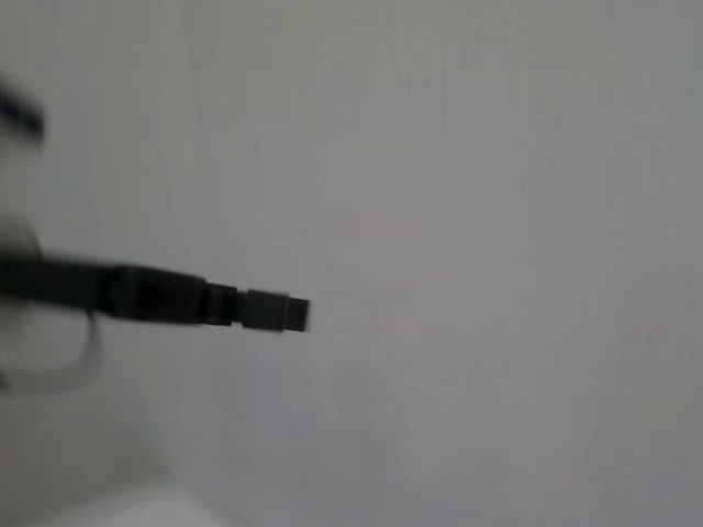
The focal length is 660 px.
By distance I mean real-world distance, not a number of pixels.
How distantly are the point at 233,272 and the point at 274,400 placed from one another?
143mm

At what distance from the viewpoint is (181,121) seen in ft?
2.405

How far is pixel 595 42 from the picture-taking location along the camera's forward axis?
1.477ft

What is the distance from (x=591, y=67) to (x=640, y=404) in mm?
240

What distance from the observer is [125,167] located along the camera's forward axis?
0.813 metres

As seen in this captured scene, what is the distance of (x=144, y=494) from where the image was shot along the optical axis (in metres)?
0.910

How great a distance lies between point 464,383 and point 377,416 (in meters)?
0.100

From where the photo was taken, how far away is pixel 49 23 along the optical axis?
863 millimetres

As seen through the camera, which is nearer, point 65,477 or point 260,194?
point 260,194

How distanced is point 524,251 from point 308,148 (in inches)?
8.96

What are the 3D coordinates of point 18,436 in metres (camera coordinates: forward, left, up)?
(1.102, 0.559, -0.282)

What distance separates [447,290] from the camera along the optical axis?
1.847 feet

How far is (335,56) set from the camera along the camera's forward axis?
574 mm

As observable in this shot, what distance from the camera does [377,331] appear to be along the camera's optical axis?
0.605 metres

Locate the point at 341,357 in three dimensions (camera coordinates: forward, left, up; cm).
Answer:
(63.7, 1.7, -8.9)

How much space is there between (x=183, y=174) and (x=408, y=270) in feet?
1.014

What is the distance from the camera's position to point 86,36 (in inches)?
32.26

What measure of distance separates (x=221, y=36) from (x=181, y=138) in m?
0.127

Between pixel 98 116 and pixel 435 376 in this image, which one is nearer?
pixel 435 376

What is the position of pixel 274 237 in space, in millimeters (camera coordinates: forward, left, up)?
(667, 85, 28)
